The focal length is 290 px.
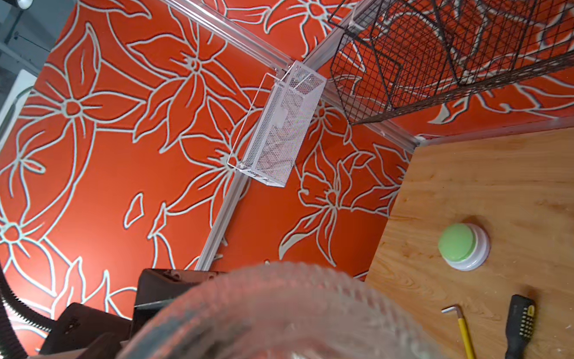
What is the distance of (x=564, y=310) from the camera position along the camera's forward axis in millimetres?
443

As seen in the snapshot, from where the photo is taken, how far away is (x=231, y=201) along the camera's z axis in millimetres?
752

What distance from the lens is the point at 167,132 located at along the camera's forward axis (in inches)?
27.89

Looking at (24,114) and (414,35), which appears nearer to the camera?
(414,35)

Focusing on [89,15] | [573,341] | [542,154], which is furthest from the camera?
[89,15]

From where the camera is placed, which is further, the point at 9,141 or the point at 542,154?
the point at 9,141

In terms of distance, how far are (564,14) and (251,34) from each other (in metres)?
0.577

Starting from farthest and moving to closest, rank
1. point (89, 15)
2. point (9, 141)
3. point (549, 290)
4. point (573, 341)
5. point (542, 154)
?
point (89, 15)
point (9, 141)
point (542, 154)
point (549, 290)
point (573, 341)

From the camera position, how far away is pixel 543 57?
1.591 ft

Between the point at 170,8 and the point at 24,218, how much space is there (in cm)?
57.9

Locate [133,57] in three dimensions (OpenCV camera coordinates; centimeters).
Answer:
(-37.8, -27.8, 68.3)

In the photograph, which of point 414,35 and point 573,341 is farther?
point 414,35

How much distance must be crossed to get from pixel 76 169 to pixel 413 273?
0.815 meters

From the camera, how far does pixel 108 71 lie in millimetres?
665

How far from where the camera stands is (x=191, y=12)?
2.338ft

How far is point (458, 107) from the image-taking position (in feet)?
2.239

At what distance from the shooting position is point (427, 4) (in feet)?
1.525

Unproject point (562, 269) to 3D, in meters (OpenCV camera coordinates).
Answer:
(0.398, 0.123, 0.464)

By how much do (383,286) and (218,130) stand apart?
1.851 ft

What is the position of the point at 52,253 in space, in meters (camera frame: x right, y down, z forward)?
(-0.544, 0.159, 0.625)

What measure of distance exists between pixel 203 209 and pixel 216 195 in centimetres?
4.7

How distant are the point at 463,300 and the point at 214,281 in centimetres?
63.7

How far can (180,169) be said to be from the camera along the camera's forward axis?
0.719 meters
